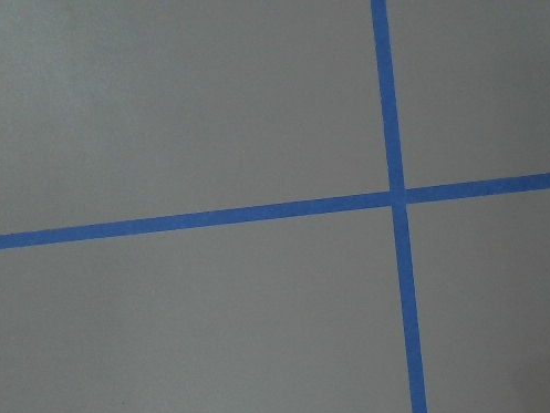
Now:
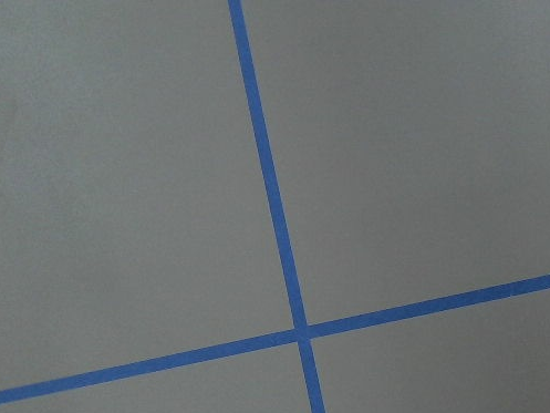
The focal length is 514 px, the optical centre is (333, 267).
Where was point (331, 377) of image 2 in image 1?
[426, 248]
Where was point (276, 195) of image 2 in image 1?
[385, 35]
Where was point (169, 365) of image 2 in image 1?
[246, 219]
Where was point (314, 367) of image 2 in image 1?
[408, 236]
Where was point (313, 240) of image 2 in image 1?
[423, 92]
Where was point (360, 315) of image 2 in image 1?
[467, 182]
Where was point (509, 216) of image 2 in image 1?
out of view
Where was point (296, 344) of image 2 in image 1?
[389, 209]
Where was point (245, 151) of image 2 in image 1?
out of view
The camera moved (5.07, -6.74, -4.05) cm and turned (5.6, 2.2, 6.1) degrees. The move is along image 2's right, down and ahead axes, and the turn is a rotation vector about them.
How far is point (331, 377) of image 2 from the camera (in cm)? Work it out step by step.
Same point in image 1: (426, 248)
Lens distortion: small
With the camera's turn undone = (426, 248) rotated by (-5.6, -2.2, -6.1) degrees = (406, 289)
Parallax in y = 289 - 377 = -88 px
Pixels from centre = 289 - 267 = 22 px
Depth = (focal length · move down - pixels from centre · move ahead) / parallax = (514 · (-6.74) - 22 · (-4.05)) / (-88) = (-3464.36 - (-89.1)) / (-88) = -3375.26 / (-88) = 38.4 cm
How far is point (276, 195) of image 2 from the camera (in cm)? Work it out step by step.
Same point in image 1: (385, 35)
Lens distortion: small
With the camera's turn undone = (385, 35) rotated by (-5.6, -2.2, -6.1) degrees = (342, 90)
Parallax in y = 90 - 195 = -105 px
Pixels from centre = 90 - 267 = -177 px
Depth = (focal length · move down - pixels from centre · move ahead) / parallax = (514 · (-6.74) - (-177) · (-4.05)) / (-105) = (-3464.36 - 716.85) / (-105) = -4181.21 / (-105) = 39.8 cm
